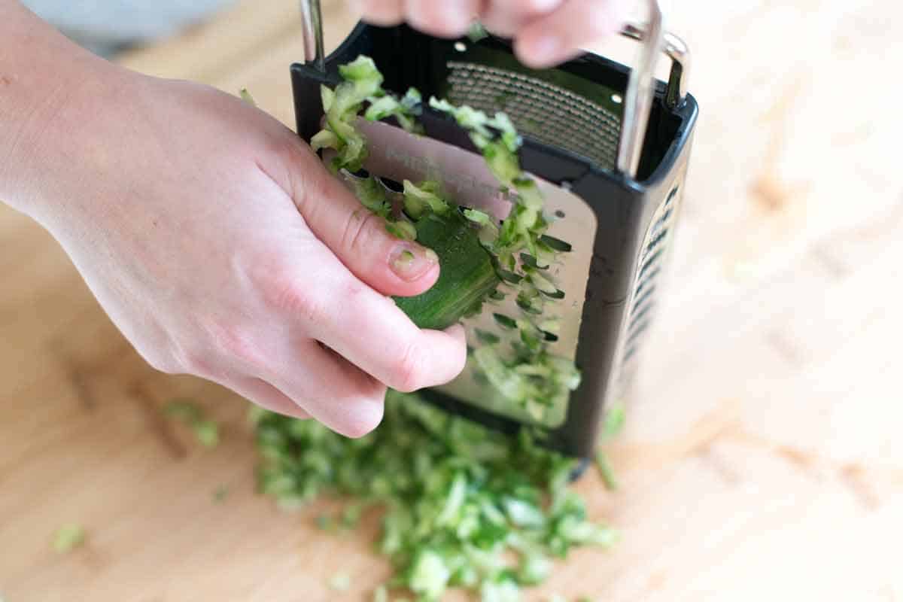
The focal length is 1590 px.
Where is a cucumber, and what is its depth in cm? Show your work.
Position in the image: (453, 275)
Edges: (441, 329), (460, 212)
Span in the image = sqrt((460 - 441)^2 + (329 - 212)^2) = 119 px
True span: about 3.8 cm
Depth = focal length * true span / span in the image = 1590 * 3.8 / 119 = 50.8 cm
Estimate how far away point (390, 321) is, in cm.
48.1
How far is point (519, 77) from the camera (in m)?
0.533
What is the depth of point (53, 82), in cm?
49.3
